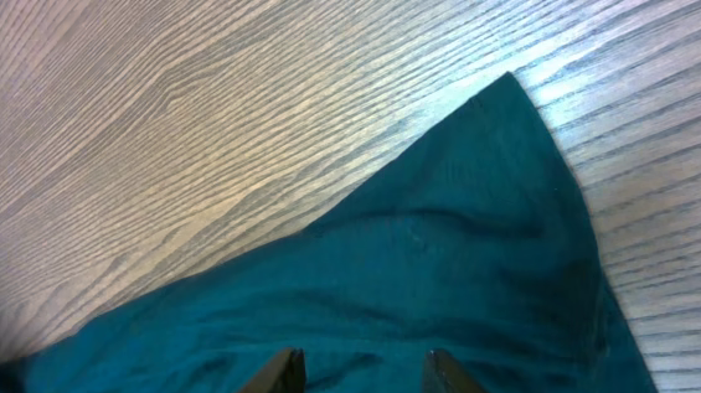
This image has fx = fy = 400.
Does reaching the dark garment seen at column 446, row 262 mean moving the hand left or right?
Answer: right
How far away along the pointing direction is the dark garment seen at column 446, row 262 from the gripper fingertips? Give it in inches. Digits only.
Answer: 4.2
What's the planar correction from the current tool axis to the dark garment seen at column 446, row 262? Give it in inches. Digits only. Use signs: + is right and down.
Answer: (1.7, 1.3)
